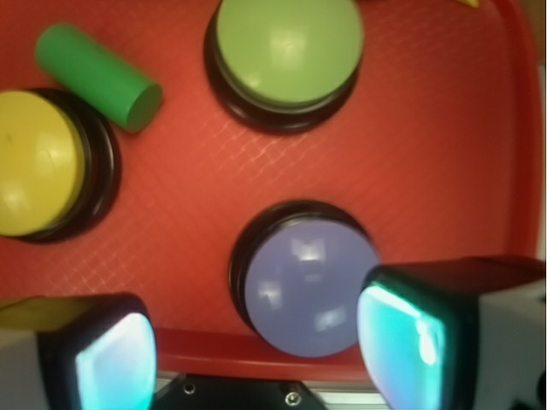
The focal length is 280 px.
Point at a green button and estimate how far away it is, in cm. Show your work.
Position in the image: (289, 51)
Edge pixels: (220, 53), (361, 53)
Size in pixels = 361 - 220 = 141 px
True size: about 6.7 cm
Distance from the camera = focal length * true size / size in pixels = 280 * 6.7 / 141 = 13.3 cm
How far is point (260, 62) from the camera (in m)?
0.129
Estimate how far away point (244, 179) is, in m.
0.166
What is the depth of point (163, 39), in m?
0.157
